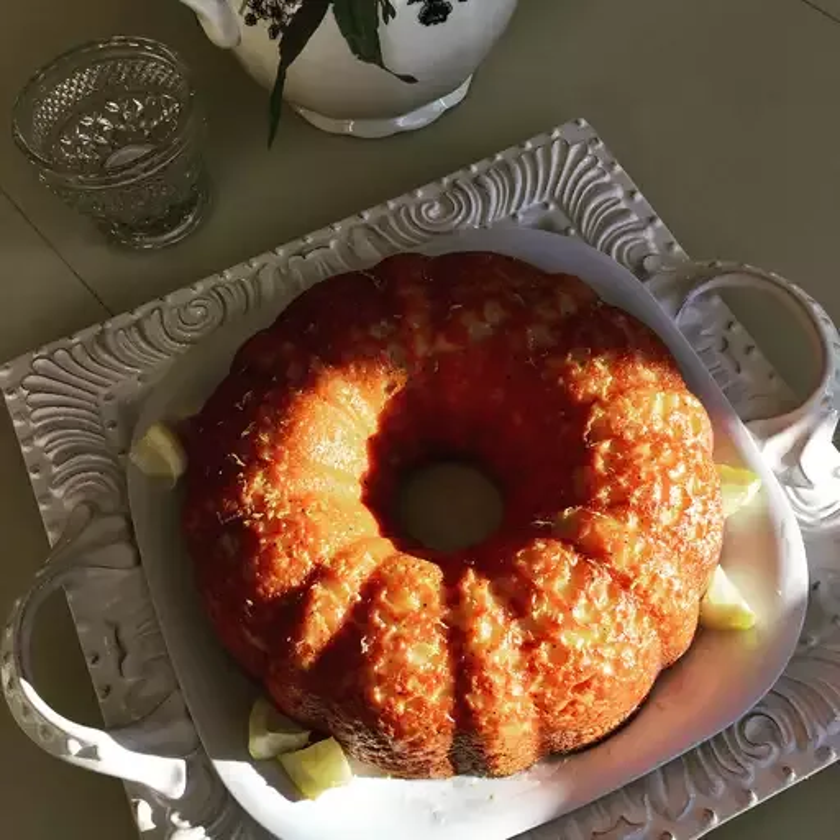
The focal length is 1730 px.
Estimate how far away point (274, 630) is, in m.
0.75
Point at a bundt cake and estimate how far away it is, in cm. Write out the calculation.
Location: (494, 598)
Edge pixels: (189, 445), (711, 573)
Size in pixels = sqrt((711 - 189)^2 + (573 - 445)^2) = 537 px
Real size: about 23.6 cm
Distance = focal length * real size / size in pixels = 1730 * 23.6 / 537 = 76.0 cm
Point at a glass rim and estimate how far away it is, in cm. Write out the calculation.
Location: (130, 166)
Edge pixels: (15, 145), (194, 87)
Size in pixels = sqrt((194 - 15)^2 + (145 - 87)^2) = 188 px
Real size: about 9.7 cm
Distance = focal length * real size / size in pixels = 1730 * 9.7 / 188 = 89.3 cm
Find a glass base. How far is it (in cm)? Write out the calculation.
Location: (155, 230)
Edge pixels: (112, 243), (209, 207)
Size in pixels = sqrt((209 - 112)^2 + (243 - 207)^2) = 103 px
Real size: about 5.6 cm
Distance = focal length * real size / size in pixels = 1730 * 5.6 / 103 = 94.1 cm
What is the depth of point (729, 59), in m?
0.99
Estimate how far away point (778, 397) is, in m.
0.84
